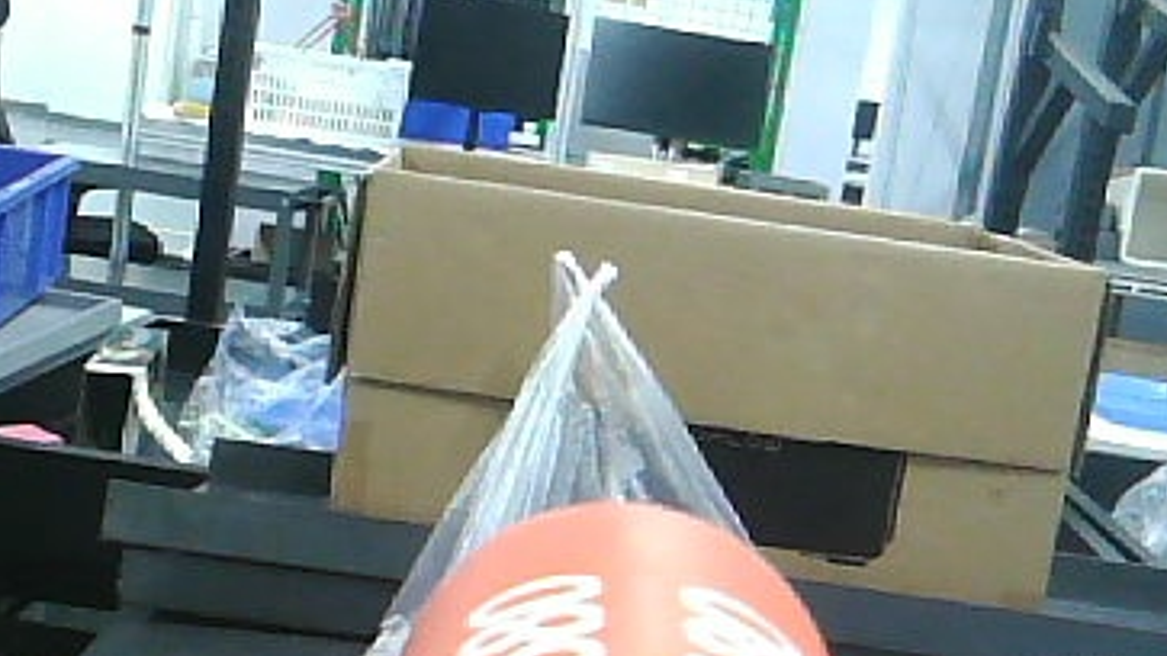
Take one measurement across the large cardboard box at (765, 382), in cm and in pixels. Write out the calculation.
Actual size ≈ 45.0 cm
Opposite edges: (346, 322), (1081, 428)
Size in pixels = √((1081 − 346)² + (428 − 322)²) = 743 px
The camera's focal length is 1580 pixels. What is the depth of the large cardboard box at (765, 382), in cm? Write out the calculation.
Depth = focal length × actual size ÷ size in pixels = 1580 × 45.0 ÷ 743 = 95.7 cm
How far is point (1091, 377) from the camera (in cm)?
97.6
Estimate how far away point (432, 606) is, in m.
0.13
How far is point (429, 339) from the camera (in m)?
0.93
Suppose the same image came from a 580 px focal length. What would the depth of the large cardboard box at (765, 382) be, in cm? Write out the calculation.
Depth = focal length × actual size ÷ size in pixels = 580 × 45.0 ÷ 743 = 35.1 cm
